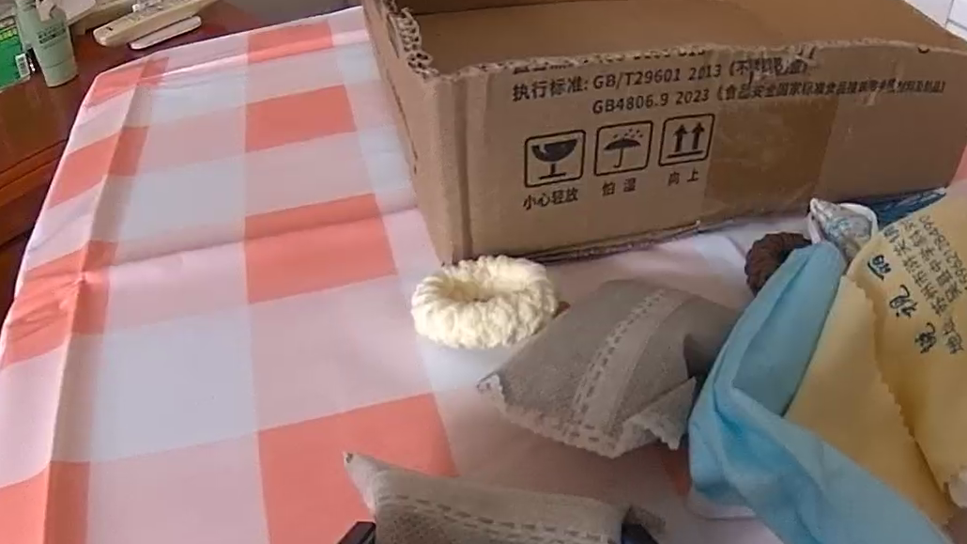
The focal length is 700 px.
What's the grasp width for the cream scrunchie near <496, 299>? Reply in plain English. Edge to edge, the cream scrunchie near <496, 299> spans 0.044 m.
What's the distance to the cream scrunchie near <496, 299> from the camera position? Reply in plain English. In this image, the depth of the cream scrunchie near <496, 299> is roughly 0.206 m.
